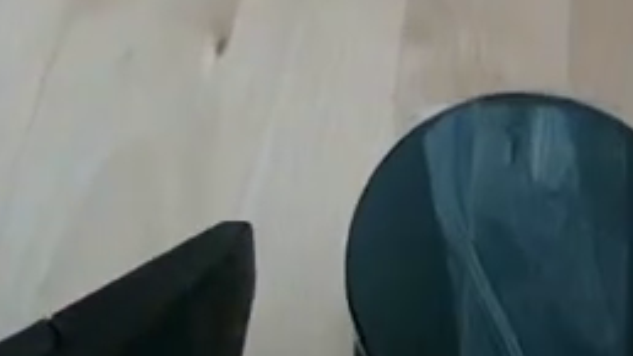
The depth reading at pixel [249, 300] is 10.8 centimetres.
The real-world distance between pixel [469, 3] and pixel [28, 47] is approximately 12.6 centimetres.
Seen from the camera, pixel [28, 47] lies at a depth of 22.7 centimetres.
